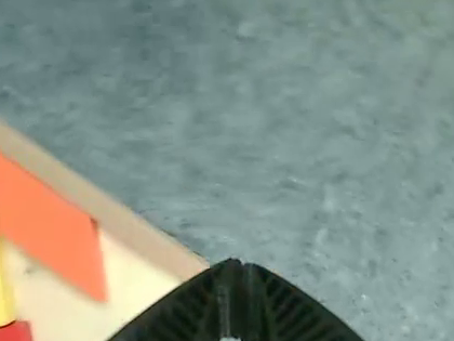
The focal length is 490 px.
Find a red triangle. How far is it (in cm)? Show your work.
Position in the image: (53, 231)
Endpoints: (26, 252), (64, 199)
Size in the image = sqrt((64 - 26)^2 + (252 - 199)^2) = 65 px
True size ≈ 2.5 cm
Depth = focal length * true size / size in the image = 490 * 2.5 / 65 = 18.8 cm
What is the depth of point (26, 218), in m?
0.20
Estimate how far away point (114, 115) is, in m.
0.20
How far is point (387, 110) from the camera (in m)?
0.21
